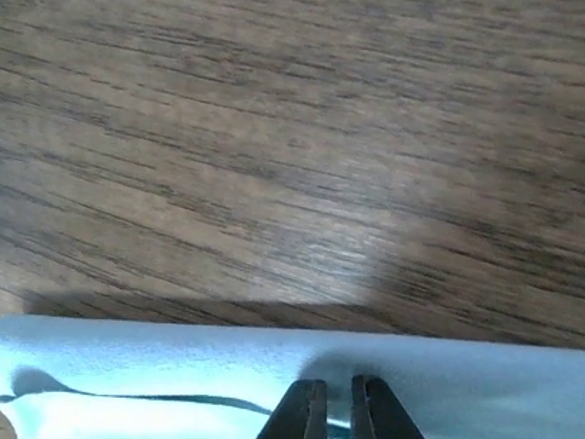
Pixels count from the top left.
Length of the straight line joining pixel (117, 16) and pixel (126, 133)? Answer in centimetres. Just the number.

2.1

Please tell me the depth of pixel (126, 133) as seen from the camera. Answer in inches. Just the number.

4.1

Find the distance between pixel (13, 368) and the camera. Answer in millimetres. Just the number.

127

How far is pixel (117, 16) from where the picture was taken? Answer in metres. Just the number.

0.097

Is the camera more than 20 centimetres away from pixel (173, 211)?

No.

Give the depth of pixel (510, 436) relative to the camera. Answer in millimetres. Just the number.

86

